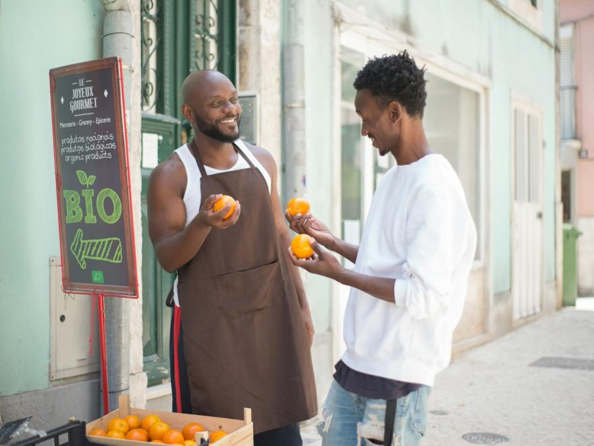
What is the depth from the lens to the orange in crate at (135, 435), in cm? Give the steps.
Edge pixels: (125, 435), (148, 438)
Real size parallel to the image plane ≈ 8.1 cm
Size in the image = √((148 - 125)² + (438 - 435)²) = 23 px
Focal length ≈ 740 px
Distance = focal length × real size / size in the image = 740 × 8.1 / 23 = 260.6 cm
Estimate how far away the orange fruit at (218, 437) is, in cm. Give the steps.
Edge pixels: (209, 441), (226, 432)
Real size parallel to the image plane ≈ 6.6 cm
Size in the image = √((226 - 209)² + (441 - 432)²) = 19 px
Distance = focal length × real size / size in the image = 740 × 6.6 / 19 = 257.1 cm
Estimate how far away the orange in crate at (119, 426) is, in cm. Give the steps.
Edge pixels: (107, 425), (129, 425)
Real size parallel to the image plane ≈ 8.0 cm
Size in the image = 129 - 107 = 22 px
Distance = focal length × real size / size in the image = 740 × 8.0 / 22 = 269.1 cm
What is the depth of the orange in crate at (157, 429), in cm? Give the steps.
Edge pixels: (148, 429), (169, 429)
Real size parallel to the image plane ≈ 7.3 cm
Size in the image = 169 - 148 = 21 px
Distance = focal length × real size / size in the image = 740 × 7.3 / 21 = 257.2 cm
